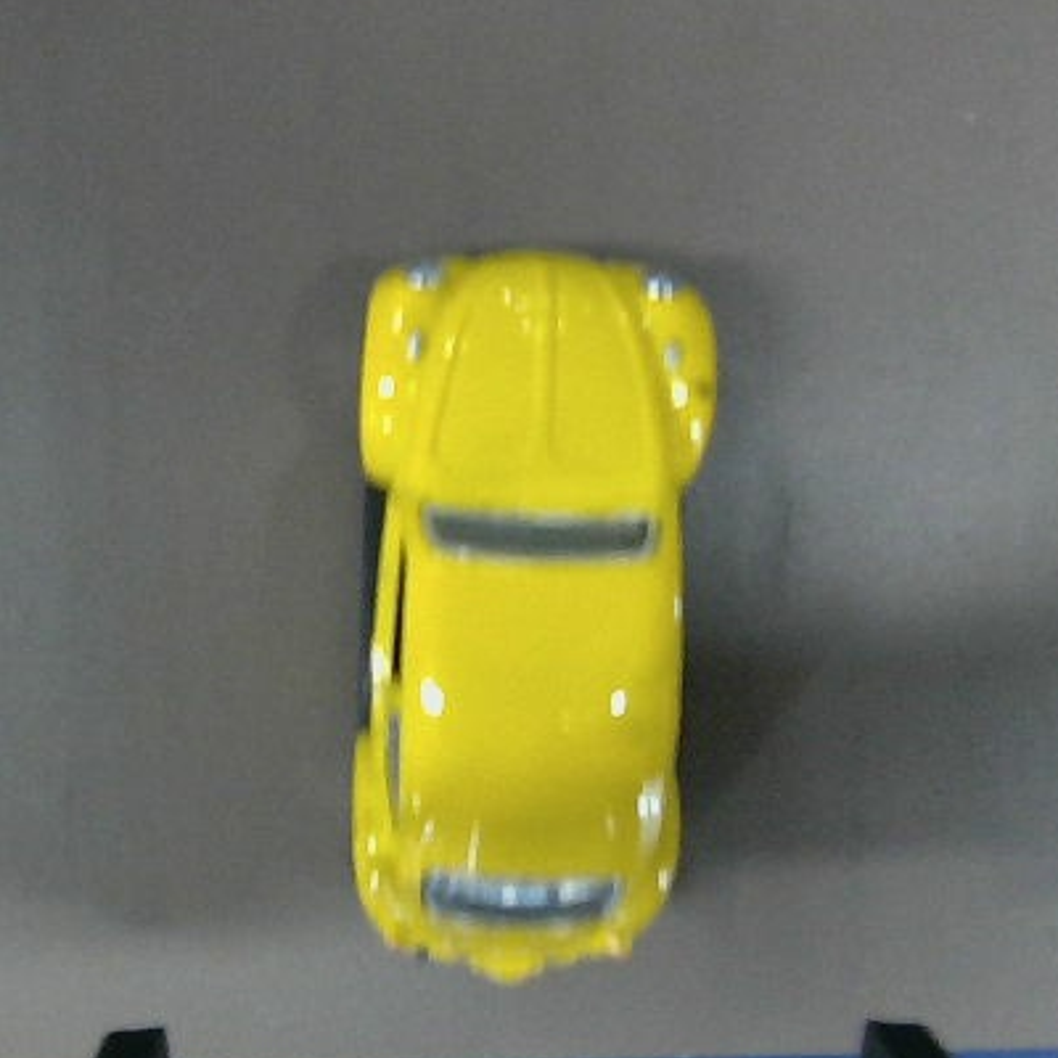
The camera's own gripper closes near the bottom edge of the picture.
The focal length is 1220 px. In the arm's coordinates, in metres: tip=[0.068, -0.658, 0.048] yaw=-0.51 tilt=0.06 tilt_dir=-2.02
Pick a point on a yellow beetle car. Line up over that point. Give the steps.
Yellow beetle car: pixel (535, 382)
Going straight down, the gripper lands at: (501, 914)
Offset right in the image ≈ 0.002 m
Offset up in the image ≈ 0.086 m
Image right, in the arm's axes = (cos(yaw), sin(yaw)) = (cos(-0.51), sin(-0.51)) = (0.873, -0.488)
Image up, in the arm's axes = (-sin(yaw), cos(yaw)) = (0.488, 0.873)
Move = offset right × image right + offset up × image up = 0.002 × (0.873, -0.488) + 0.086 × (0.488, 0.873) = (0.044, 0.074) m
Goal = tip + move = (0.068, -0.658) + (0.044, 0.074) = (0.112, -0.584) m
Distance to move = √(0.044² + 0.074²) = 0.086 m
Lined up already (within 0.02 m)? 0.086 ≥ 0.02, so no
